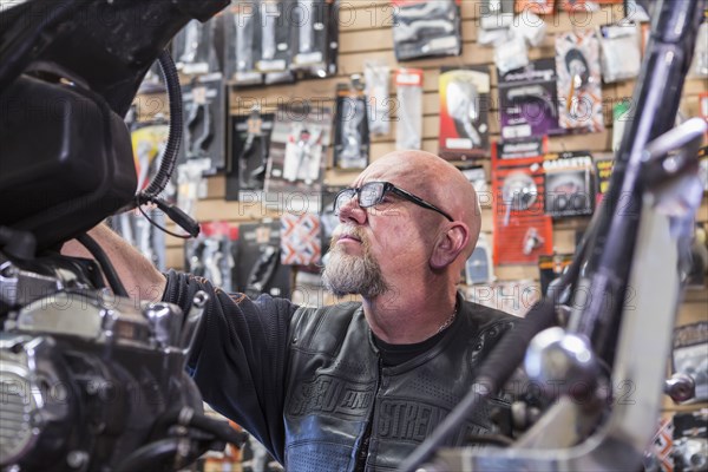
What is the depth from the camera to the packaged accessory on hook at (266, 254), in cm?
407.8
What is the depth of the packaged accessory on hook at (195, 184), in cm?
427.0
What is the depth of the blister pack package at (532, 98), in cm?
391.6
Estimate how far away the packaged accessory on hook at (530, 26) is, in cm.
392.8
